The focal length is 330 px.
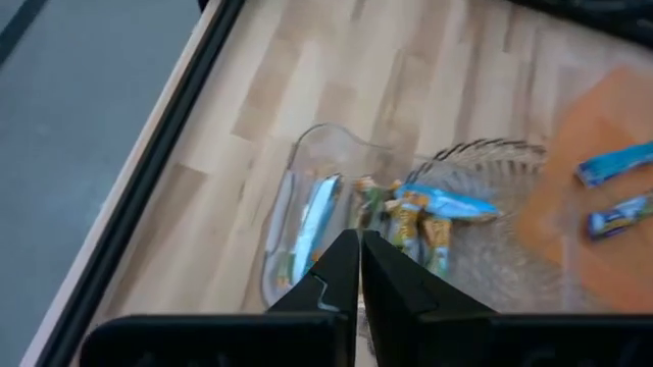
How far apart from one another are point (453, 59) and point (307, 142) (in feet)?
0.779

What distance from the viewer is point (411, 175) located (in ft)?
1.302

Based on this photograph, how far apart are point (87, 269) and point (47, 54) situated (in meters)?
1.403

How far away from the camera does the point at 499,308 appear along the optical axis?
0.365 metres

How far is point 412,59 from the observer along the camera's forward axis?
1.457 feet

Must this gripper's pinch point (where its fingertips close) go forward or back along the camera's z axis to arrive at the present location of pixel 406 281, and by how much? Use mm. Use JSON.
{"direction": "back", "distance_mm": 40}

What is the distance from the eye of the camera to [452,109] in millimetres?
431

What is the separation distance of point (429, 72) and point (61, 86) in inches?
55.75

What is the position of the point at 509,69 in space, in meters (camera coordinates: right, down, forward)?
(0.252, -0.164, 0.458)

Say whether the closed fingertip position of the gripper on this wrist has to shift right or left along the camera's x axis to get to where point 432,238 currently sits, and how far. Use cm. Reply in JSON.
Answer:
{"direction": "right", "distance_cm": 10.0}

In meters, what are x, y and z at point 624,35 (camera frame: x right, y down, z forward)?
(0.440, -0.226, 0.488)

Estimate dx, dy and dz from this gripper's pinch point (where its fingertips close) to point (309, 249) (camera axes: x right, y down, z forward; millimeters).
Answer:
(-30, 44, 223)

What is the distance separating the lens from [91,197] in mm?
1148

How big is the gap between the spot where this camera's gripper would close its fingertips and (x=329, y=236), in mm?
261

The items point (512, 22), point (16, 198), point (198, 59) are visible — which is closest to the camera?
point (198, 59)

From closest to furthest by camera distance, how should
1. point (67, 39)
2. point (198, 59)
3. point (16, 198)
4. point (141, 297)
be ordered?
point (141, 297) < point (198, 59) < point (16, 198) < point (67, 39)

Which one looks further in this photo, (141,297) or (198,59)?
(198,59)

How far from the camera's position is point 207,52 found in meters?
0.400

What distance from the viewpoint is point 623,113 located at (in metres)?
0.458

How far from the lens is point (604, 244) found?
400 millimetres

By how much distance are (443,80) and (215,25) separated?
0.302 metres

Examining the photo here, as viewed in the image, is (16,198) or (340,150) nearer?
(340,150)

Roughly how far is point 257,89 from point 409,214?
0.774 ft

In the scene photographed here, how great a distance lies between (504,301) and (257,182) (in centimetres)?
30.8

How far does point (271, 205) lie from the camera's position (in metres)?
0.372

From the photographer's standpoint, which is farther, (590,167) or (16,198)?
(16,198)

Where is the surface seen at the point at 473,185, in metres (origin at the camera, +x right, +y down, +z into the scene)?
(0.177, -0.002, 0.403)
